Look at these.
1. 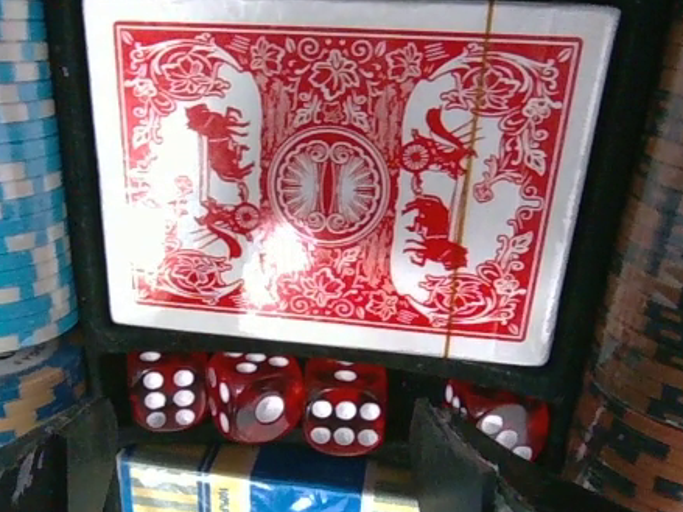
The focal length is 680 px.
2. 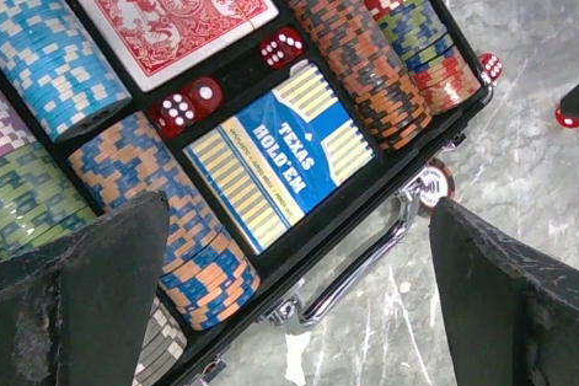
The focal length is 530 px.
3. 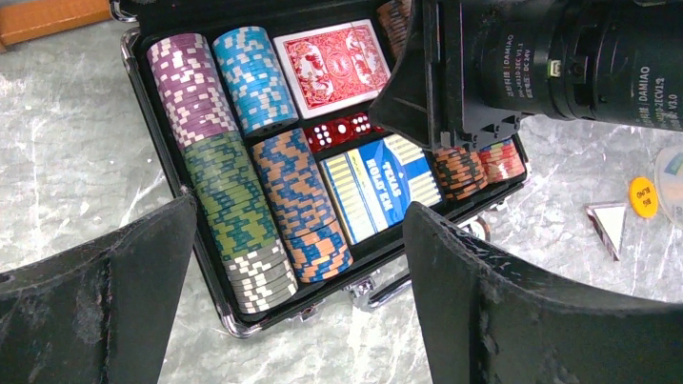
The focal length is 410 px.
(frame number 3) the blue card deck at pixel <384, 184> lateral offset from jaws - 2.3 inches right
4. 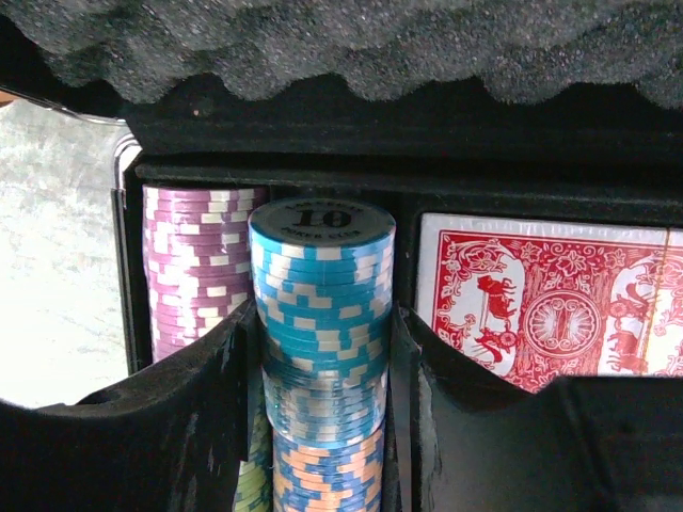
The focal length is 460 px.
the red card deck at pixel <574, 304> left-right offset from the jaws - 3.0 inches right
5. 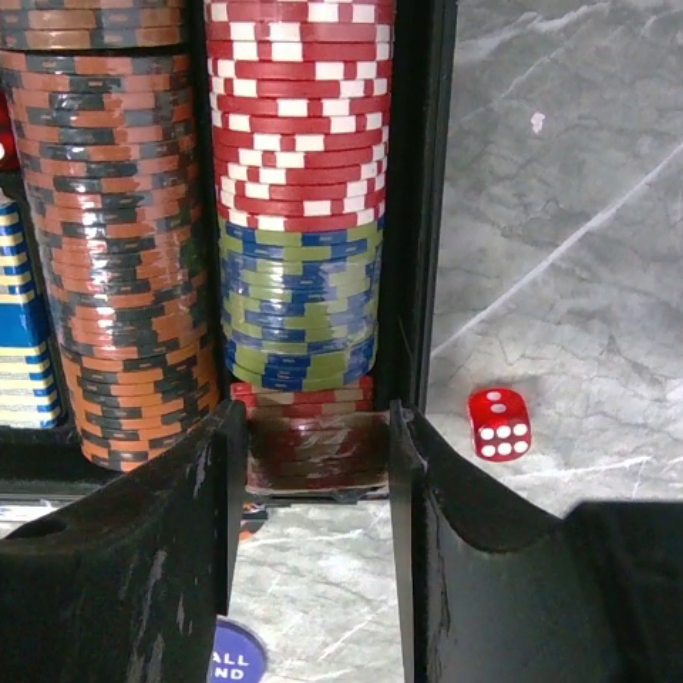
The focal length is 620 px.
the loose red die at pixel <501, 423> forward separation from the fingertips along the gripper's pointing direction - 0.8 inches
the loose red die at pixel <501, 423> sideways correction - 2.1 inches right
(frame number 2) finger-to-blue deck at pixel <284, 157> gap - 5.3 inches
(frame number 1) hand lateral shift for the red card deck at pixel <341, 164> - 0.6 inches right
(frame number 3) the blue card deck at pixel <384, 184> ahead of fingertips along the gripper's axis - 4.1 inches
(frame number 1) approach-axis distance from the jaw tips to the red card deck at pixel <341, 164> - 0.8 inches
